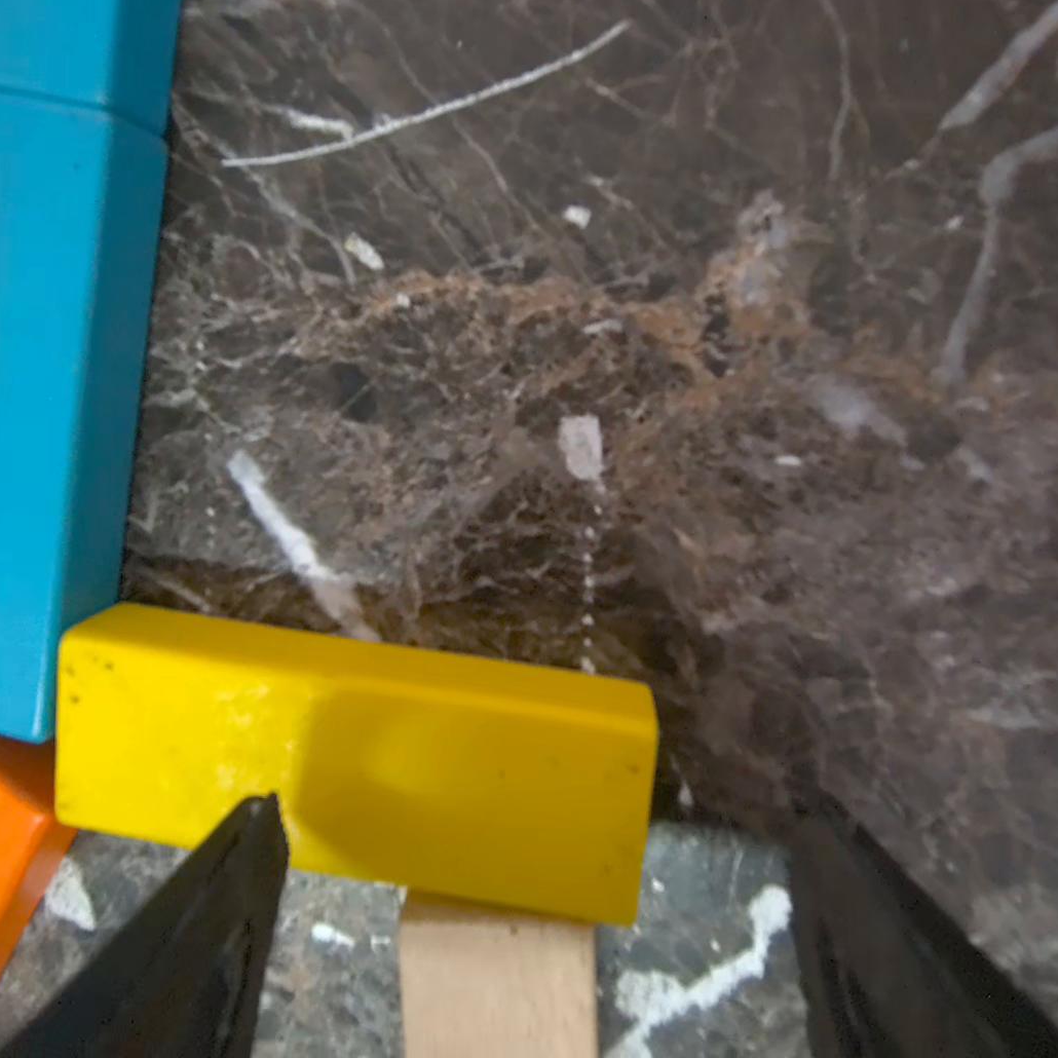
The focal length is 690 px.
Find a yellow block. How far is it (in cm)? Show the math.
Location: (459, 778)
Endpoints: (57, 716), (647, 806)
Size in pixels = √((647 − 57)² + (806 − 716)²) = 597 px
Physical size ≈ 8.9 cm
Distance = focal length × physical size ÷ size in pixels = 690 × 8.9 ÷ 597 = 10.3 cm
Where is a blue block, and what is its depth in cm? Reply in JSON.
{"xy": [41, 178], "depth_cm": 9.8}
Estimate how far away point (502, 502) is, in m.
0.11
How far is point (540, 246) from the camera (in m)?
0.11
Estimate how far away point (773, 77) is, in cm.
10.3
